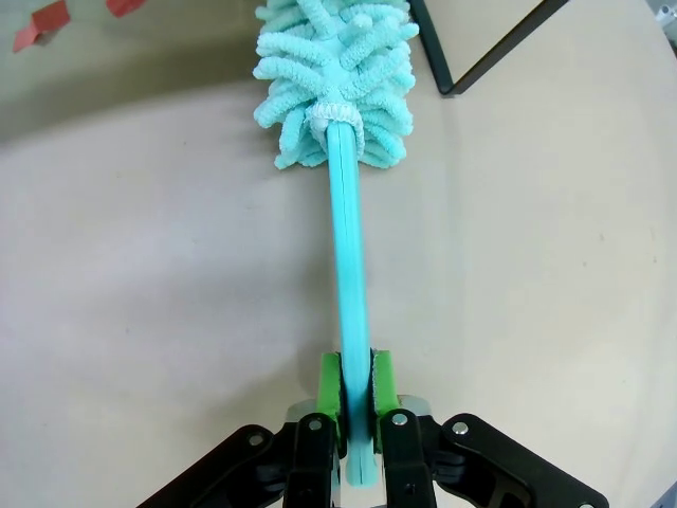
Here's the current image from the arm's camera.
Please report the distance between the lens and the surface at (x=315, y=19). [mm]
The surface at (x=315, y=19) is at a depth of 131 mm.
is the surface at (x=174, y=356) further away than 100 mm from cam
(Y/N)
Y
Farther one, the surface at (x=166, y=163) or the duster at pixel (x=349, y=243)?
Comparing the duster at pixel (x=349, y=243) and the surface at (x=166, y=163), the more distant object is the surface at (x=166, y=163).
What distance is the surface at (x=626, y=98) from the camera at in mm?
The surface at (x=626, y=98) sits 266 mm from the camera.
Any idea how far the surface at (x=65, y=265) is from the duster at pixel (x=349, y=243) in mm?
Measured in 3D, the distance from the surface at (x=65, y=265) to the duster at pixel (x=349, y=243) is 141 mm.
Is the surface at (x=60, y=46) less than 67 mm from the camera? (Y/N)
N
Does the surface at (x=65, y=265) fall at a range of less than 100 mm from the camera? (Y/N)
N
